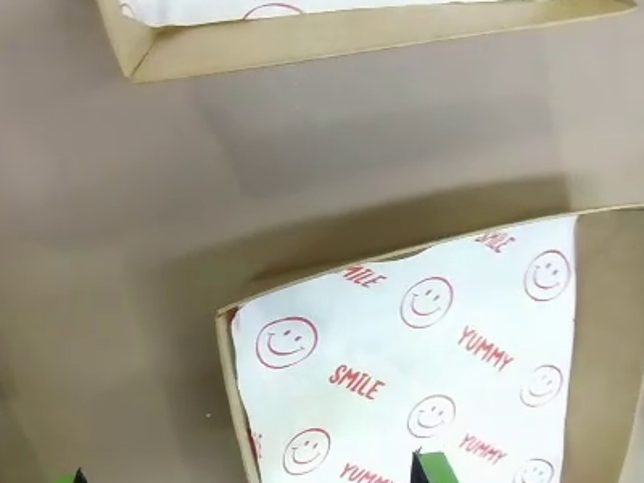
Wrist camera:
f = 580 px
Give an estimate of the distance between the surface at (419, 366) and the surface at (580, 99). Measure in metres.
Answer: I'd say 0.100m.
What is the direct line distance between the surface at (635, 24) and the surface at (8, 73)? Measure in metres.
Answer: approx 0.189m
How much extra depth does the surface at (419, 366) have over the surface at (8, 73)? Measure in metres.
Answer: The surface at (419, 366) is 0.056m farther back.
depth of the surface at (635, 24)
Measure in metres.
Answer: It's 0.167m away.
What's the distance from my viewpoint to the surface at (580, 99)? Measure in metres.
Answer: The surface at (580, 99) sits about 0.169m away.
Looking at this photo, is the surface at (363, 41) or the surface at (408, 268) farther from where the picture was taken?
Answer: the surface at (408, 268)
